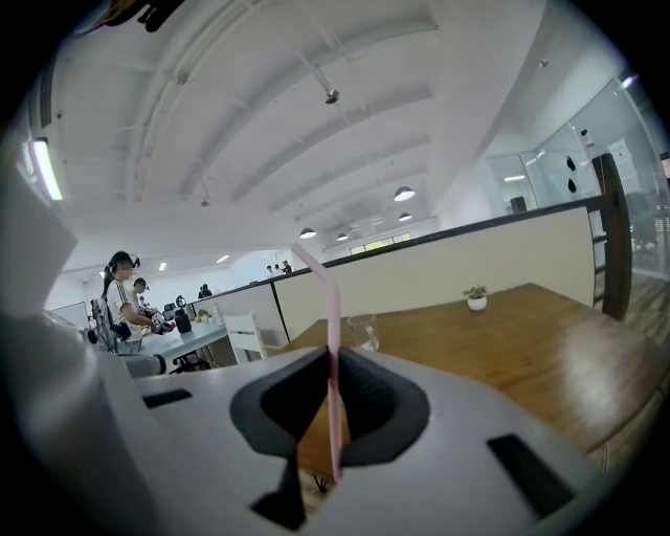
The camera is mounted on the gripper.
Nearer to camera: the cup at pixel <363, 332>, or the straw at pixel <333, 347>?
(A) the straw
(B) the cup
Answer: (A)
how far away is pixel <220, 191> from the camera in this shot
(A) 3.3m
(B) 0.7m
(C) 1.6m
(D) 0.3m
Answer: (A)
Under 0.4m from the camera, pixel <481, 272>?
(A) No
(B) Yes
Answer: (A)
Would pixel <473, 322> be more than 0.9m from the camera in this shot?
(A) Yes
(B) No
Answer: (B)
Is pixel <215, 192> less than 7.1m away from where the picture was taken?
(A) Yes
(B) No
Answer: (A)
Would pixel <377, 170> be more than 2m from the camera in this shot?
(A) Yes
(B) No
Answer: (A)
depth of pixel <399, 125>
(A) 3.8m
(B) 2.6m
(C) 1.8m
Answer: (B)
From where this photo was taken, how far away is pixel <396, 207>?
(A) 3.7m
(B) 2.5m
(C) 1.7m
(D) 5.5m
Answer: (D)
